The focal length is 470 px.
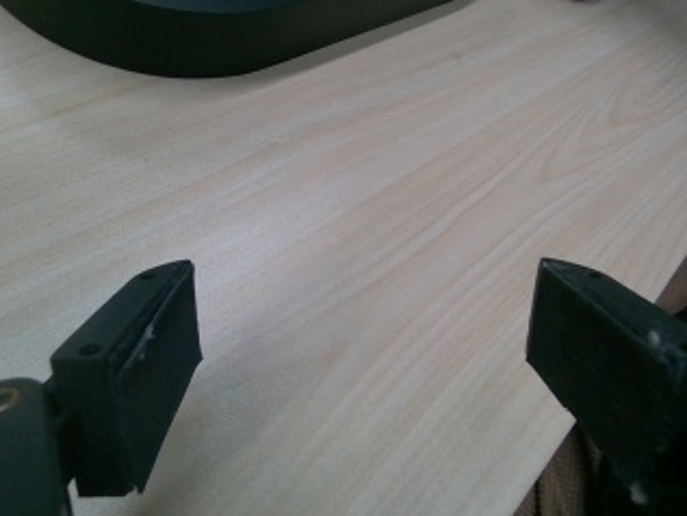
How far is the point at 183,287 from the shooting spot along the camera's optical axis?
8.7cm

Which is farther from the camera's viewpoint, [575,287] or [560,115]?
[560,115]

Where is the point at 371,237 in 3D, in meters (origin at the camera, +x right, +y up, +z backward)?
(0.010, 0.008, -0.175)

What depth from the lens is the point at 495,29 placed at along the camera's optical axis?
276mm

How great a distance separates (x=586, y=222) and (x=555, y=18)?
0.540ft

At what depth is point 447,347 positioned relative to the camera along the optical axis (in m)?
0.163

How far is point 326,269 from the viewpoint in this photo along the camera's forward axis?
6.38 inches

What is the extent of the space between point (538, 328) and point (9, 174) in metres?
0.154

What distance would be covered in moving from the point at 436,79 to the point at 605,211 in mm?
103

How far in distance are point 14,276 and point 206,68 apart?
0.102 metres

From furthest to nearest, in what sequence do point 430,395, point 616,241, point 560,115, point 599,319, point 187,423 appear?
1. point 560,115
2. point 616,241
3. point 430,395
4. point 187,423
5. point 599,319

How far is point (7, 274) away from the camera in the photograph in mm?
126

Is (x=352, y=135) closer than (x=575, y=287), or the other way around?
(x=575, y=287)

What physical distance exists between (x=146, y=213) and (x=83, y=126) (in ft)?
0.130

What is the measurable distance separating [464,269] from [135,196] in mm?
121

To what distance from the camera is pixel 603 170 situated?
0.245 m

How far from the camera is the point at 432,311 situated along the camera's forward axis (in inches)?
6.63

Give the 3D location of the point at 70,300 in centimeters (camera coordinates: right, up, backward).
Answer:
(-7.8, -1.2, -13.0)

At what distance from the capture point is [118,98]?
16.5 centimetres

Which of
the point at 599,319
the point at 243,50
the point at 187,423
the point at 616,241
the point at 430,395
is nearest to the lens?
the point at 599,319

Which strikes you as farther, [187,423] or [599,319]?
[187,423]

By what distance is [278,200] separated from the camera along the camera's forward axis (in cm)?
16.9

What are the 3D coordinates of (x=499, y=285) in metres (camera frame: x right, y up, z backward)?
(0.060, -0.010, -0.184)
